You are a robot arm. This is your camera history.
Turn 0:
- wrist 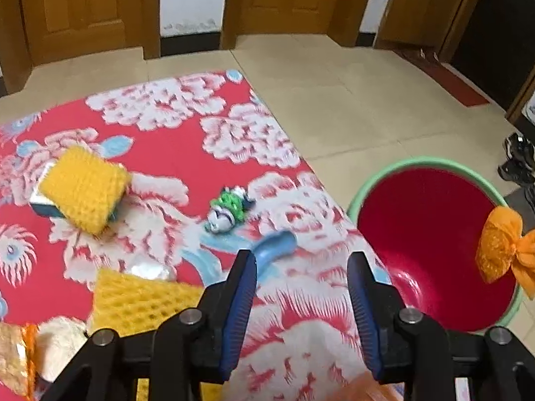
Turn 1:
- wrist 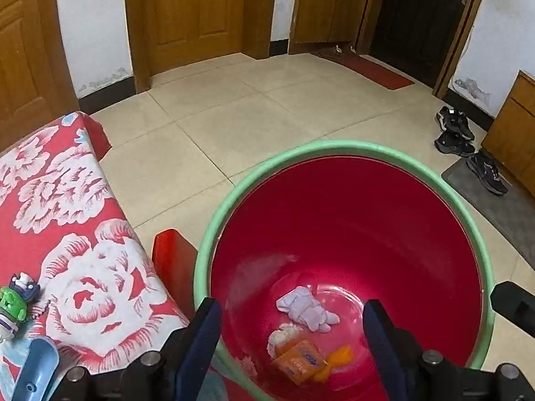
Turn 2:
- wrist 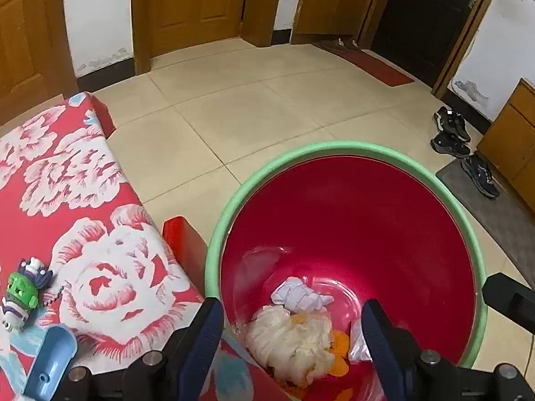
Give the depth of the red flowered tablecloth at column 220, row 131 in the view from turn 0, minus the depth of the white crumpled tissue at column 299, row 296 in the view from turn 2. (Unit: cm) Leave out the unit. -8.6
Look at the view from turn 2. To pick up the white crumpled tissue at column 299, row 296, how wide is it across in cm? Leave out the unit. 4.6
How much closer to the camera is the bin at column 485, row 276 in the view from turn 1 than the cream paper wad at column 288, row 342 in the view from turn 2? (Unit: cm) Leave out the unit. 15.6
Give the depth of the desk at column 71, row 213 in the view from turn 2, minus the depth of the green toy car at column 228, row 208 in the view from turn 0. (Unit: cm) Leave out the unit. -8.2
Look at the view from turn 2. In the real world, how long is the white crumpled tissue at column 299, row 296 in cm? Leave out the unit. 7.1
